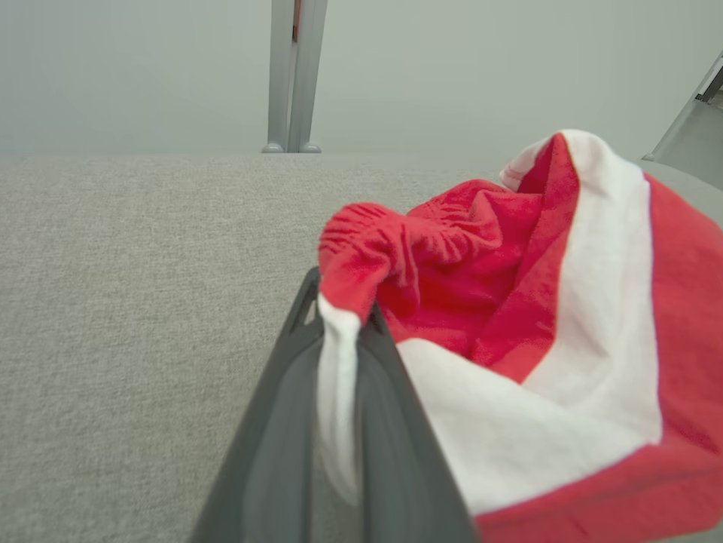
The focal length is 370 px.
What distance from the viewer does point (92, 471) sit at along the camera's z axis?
12.1cm

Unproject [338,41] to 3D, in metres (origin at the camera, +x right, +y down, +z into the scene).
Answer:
(-0.034, -0.353, 0.548)

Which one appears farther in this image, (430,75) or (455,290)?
(430,75)

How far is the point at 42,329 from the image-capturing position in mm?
152

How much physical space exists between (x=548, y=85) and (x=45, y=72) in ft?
2.806

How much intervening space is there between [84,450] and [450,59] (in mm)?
713

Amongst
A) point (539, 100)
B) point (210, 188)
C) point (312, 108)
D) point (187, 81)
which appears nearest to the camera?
point (210, 188)

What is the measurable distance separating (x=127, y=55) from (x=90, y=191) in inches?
13.74

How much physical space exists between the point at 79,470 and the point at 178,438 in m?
0.035

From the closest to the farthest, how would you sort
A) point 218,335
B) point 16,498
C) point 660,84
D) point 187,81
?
1. point 16,498
2. point 218,335
3. point 187,81
4. point 660,84

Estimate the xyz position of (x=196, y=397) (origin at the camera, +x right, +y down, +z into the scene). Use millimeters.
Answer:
(-69, 53, 148)

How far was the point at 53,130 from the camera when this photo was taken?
47.3 cm

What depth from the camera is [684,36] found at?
0.777 meters

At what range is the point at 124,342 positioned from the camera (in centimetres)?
15.7

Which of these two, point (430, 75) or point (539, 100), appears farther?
point (539, 100)

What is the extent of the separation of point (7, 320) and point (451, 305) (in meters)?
0.199

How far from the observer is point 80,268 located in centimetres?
18.1

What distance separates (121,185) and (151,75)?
342 millimetres

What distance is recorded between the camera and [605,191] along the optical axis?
0.134 meters

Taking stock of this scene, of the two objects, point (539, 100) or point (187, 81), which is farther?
point (539, 100)

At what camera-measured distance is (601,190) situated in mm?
135

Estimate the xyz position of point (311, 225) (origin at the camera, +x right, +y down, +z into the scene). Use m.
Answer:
(-0.034, -0.032, 0.249)

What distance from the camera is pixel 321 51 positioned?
0.549m
